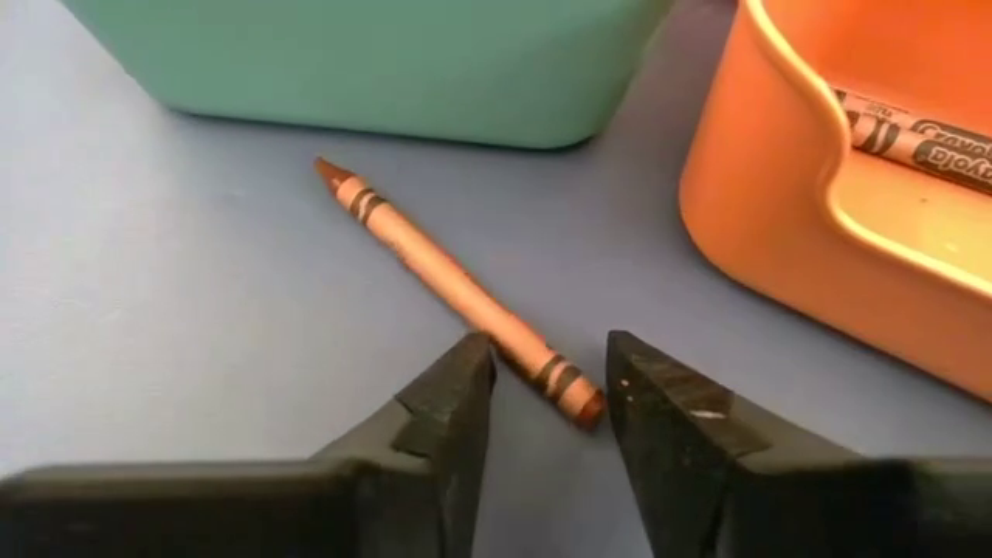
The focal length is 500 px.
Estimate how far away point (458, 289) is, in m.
0.11
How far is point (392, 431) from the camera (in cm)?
6.5
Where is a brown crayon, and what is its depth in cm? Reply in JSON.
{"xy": [552, 374], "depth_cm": 10.2}
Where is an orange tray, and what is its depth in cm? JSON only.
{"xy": [848, 234], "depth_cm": 8.8}
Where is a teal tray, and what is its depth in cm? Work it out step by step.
Pixel: (501, 72)
Edge pixels: (132, 74), (631, 74)
Size in pixels = 631 - 132 = 499 px
Actual size: about 11.9 cm
Depth = focal length * actual size / size in pixels = 500 * 11.9 / 499 = 11.9 cm
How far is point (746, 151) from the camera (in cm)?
9.5
